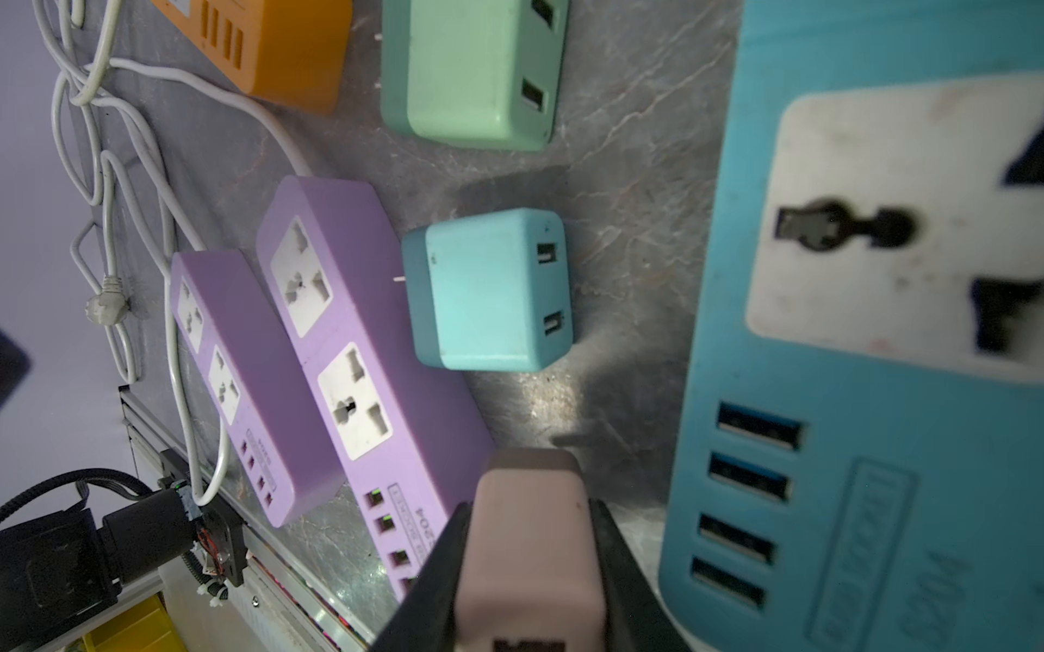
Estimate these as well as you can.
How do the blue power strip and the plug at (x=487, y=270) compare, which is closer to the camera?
The blue power strip.

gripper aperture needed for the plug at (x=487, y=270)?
0.048 m.

